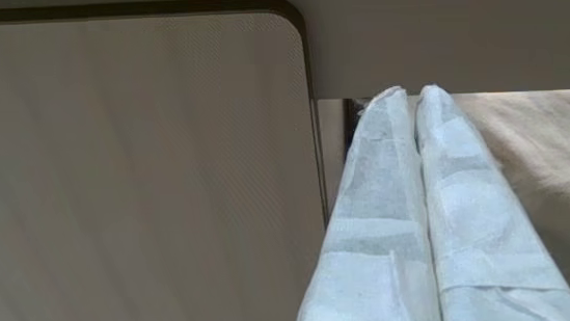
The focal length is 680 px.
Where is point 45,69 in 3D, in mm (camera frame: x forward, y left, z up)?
(377, 128, 49)

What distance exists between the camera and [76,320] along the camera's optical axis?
55.5 cm

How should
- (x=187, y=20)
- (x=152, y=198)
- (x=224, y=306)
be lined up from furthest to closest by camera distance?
(x=224, y=306) → (x=152, y=198) → (x=187, y=20)

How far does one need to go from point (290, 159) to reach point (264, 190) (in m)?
0.033

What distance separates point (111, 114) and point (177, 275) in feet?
0.507

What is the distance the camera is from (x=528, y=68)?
366 millimetres

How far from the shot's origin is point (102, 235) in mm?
476

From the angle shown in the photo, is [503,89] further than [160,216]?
No

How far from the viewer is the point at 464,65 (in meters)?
0.368

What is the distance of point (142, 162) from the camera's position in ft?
1.382

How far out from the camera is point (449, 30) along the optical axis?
13.82 inches

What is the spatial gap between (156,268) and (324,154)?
0.163 meters

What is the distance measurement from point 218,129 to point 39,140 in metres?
0.108

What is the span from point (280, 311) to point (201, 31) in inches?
10.04

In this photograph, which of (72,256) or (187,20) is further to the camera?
(72,256)

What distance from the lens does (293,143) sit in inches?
15.79

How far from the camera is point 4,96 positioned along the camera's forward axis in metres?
0.395

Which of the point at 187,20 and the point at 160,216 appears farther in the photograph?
the point at 160,216

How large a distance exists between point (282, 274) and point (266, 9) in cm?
22.0

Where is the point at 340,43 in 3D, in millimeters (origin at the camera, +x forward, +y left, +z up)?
(365, -31, 64)

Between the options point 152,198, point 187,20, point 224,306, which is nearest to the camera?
point 187,20

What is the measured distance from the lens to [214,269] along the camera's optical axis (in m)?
0.494

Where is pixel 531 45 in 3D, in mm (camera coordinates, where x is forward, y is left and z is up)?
(353, -134, 63)
